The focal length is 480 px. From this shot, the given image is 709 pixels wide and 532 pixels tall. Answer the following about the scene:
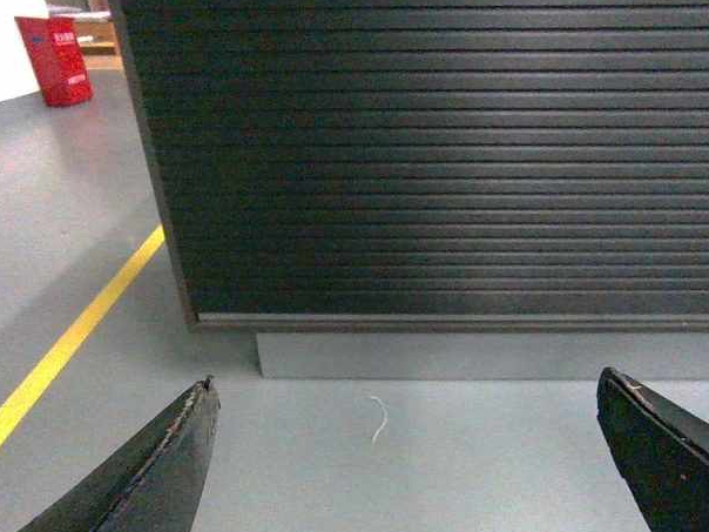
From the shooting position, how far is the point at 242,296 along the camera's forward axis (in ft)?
2.44

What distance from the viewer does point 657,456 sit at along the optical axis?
0.261ft

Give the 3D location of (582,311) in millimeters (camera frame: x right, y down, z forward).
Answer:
(361, 72, 734)

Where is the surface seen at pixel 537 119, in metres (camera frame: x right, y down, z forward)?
(0.232, -0.187, 0.596)

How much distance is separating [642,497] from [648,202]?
2.199 feet

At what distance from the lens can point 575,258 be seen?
26.90 inches

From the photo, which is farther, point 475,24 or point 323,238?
point 323,238

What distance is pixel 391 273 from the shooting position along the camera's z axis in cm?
70.3

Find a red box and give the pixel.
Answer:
(54, 59)

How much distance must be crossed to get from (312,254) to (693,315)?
60.2 cm

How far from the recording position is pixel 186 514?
86mm

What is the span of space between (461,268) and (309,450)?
370mm

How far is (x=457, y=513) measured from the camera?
2.137ft

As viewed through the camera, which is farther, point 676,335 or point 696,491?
point 676,335

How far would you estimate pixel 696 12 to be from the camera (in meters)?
0.54

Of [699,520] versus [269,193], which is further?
[269,193]

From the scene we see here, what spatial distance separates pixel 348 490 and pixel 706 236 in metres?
0.63

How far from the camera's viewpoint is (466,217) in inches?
25.78
